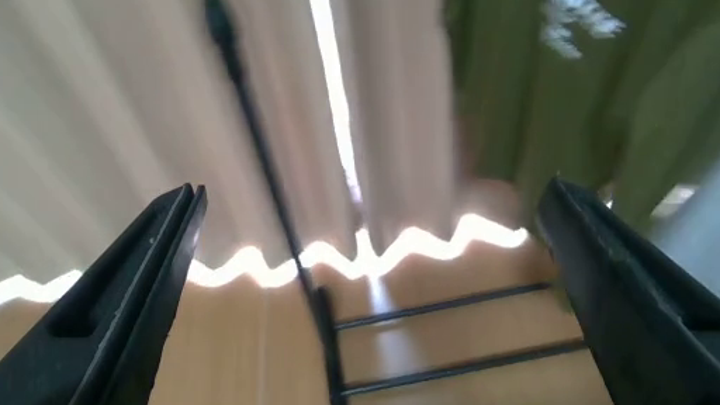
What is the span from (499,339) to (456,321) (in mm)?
103

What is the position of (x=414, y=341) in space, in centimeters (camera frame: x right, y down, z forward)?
(12.5, 32.1, 106.0)

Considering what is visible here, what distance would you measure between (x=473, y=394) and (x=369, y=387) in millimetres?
224

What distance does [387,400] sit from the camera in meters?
0.992

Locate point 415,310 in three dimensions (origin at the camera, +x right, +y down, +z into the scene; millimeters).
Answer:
(134, 260, 1110)

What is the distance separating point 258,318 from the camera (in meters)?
1.149

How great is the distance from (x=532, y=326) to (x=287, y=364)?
0.570 meters

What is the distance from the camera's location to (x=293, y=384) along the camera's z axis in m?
1.033

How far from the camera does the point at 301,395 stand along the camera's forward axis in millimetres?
1015

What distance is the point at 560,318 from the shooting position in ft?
3.473

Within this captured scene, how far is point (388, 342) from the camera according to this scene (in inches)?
41.86

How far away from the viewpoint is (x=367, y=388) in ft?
3.306

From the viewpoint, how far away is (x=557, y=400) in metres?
0.956

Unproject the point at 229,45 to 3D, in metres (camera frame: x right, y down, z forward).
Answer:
(-0.138, -0.167, 0.484)

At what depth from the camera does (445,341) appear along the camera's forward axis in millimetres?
1053
